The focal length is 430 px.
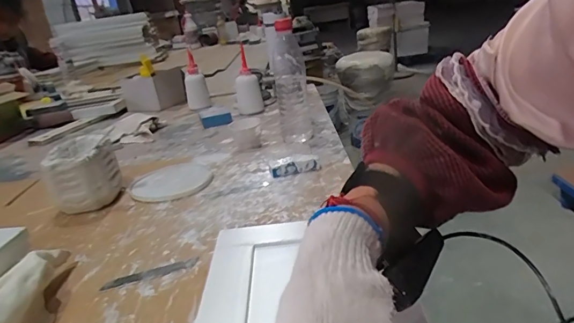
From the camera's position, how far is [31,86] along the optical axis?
1.603m

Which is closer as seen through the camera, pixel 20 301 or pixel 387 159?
pixel 387 159

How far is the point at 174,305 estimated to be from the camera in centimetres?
38.7

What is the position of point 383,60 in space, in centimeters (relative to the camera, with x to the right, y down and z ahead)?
(61.6, -64.4, 272.7)

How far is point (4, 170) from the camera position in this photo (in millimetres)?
847

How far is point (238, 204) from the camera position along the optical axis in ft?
1.874

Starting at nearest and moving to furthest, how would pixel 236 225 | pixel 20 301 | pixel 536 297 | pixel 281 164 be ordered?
pixel 20 301
pixel 236 225
pixel 281 164
pixel 536 297

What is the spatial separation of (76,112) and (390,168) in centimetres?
115.4

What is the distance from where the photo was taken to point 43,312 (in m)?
0.389

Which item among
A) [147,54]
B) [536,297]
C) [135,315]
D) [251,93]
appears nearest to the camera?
[135,315]

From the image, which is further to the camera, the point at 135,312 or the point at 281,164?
the point at 281,164

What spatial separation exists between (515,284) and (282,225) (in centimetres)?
116.8

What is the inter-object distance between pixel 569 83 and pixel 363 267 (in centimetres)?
16.9

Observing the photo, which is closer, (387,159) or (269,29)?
(387,159)

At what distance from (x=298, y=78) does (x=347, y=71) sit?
192.3 centimetres

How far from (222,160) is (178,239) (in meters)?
0.253

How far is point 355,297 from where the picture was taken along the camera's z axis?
22.6 cm

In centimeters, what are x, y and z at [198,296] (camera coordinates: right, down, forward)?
(-8.2, 12.5, 39.5)

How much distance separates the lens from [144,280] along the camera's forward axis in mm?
426

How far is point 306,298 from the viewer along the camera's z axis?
0.229 m

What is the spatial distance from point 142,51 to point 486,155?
255.1 cm

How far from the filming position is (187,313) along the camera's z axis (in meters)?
0.375

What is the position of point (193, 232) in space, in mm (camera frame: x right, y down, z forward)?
(-112, 85, 511)
